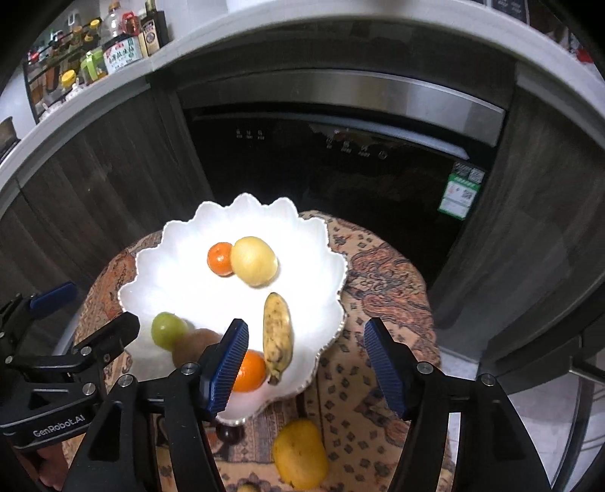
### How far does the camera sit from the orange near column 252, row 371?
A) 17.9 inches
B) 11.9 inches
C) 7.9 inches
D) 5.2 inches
C)

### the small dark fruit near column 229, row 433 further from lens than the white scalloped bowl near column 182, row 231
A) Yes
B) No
B)

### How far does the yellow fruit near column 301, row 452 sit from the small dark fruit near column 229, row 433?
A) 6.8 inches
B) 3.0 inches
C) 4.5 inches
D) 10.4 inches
B)

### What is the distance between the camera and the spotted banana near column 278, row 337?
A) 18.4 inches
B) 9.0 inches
B)

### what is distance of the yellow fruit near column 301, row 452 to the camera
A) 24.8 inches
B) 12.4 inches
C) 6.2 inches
C)

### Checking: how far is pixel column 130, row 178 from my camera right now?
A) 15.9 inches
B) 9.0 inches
A)

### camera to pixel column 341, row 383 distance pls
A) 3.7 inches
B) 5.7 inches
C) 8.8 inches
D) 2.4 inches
C)

